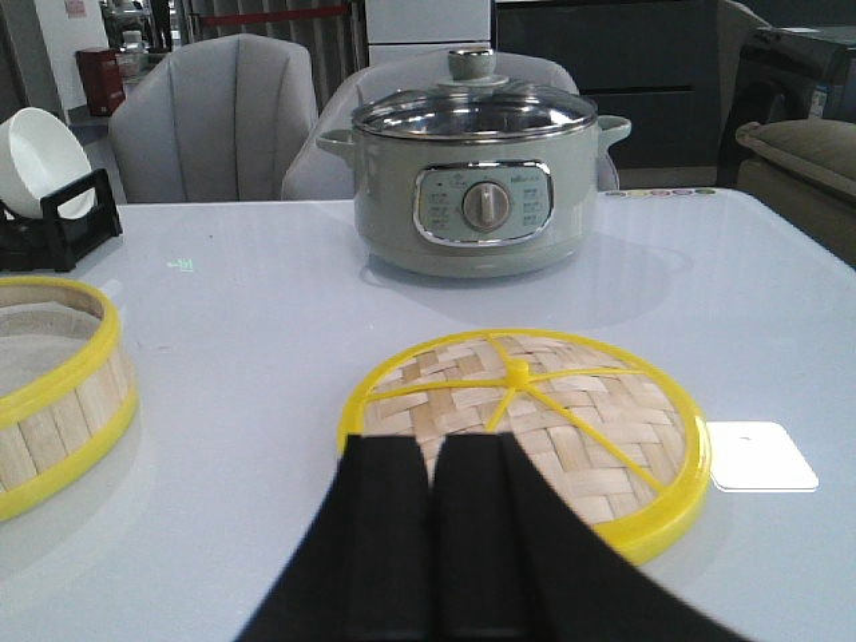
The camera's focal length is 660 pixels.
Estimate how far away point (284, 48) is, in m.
1.43
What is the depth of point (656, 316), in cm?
55.0
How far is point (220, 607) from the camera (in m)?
0.31
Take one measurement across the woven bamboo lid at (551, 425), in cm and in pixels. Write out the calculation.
Actual size ≈ 21.5 cm
Edge pixels: (388, 361), (706, 486)
Apparent size = √((706 - 388)² + (486 - 361)²) = 342 px
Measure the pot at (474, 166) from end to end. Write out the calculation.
Actual size ≈ 25.7 cm
Edge pixels: (353, 112), (586, 230)
Apparent size = √((586 - 353)² + (230 - 112)²) = 261 px
